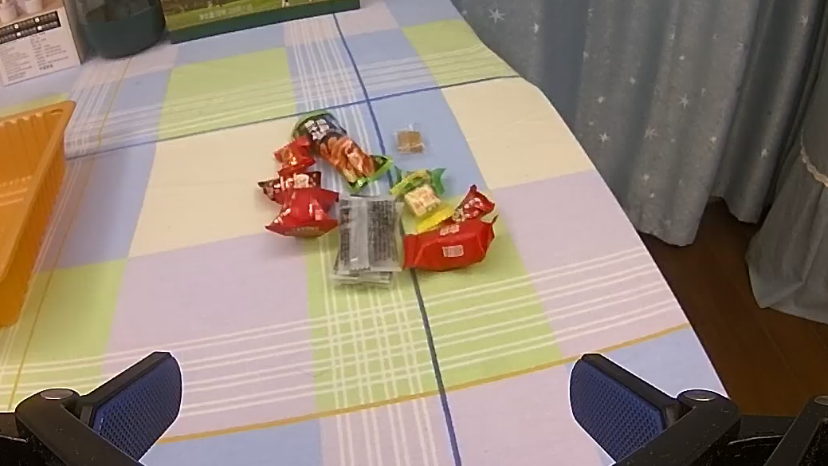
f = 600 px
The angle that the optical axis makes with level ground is 42 degrees.
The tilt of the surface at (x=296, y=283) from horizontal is 0 degrees.
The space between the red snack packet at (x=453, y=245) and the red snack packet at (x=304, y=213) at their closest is 53 millimeters.
